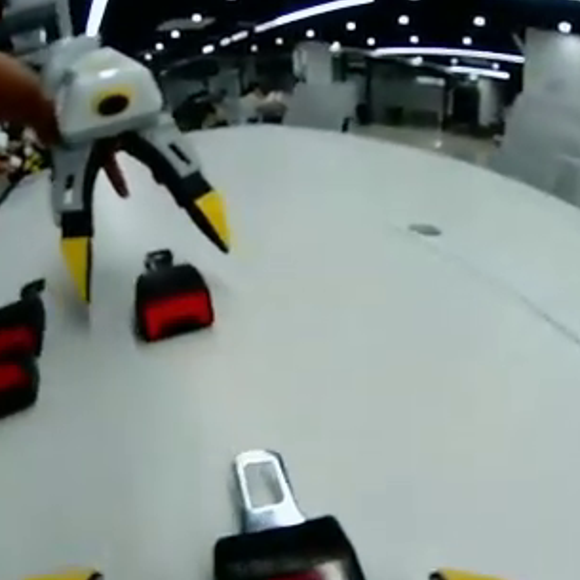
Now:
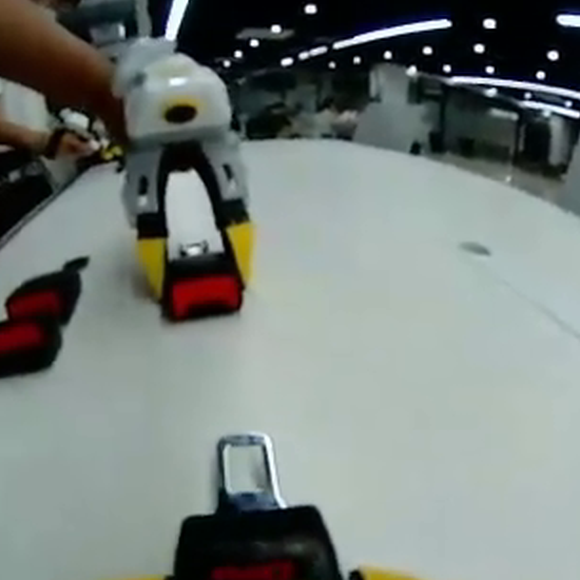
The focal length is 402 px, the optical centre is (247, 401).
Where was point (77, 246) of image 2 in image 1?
[28, 267]
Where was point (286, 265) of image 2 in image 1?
[244, 268]
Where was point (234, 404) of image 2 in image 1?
[223, 421]
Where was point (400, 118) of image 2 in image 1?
[328, 96]
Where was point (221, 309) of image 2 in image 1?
[194, 324]
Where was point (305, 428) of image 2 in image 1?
[298, 436]
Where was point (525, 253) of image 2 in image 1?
[472, 228]
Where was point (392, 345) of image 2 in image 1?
[363, 341]
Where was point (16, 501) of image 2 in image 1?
[33, 549]
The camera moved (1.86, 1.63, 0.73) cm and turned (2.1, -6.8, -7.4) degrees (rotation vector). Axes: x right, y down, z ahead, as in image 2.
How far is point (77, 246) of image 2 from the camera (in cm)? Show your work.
Same point in image 1: (28, 267)
Lens distortion: too large to triangulate
Depth ≈ 43.5 cm
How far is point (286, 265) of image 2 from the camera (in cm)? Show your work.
Same point in image 1: (244, 268)
Lens distortion: too large to triangulate
Depth ≈ 33.2 cm
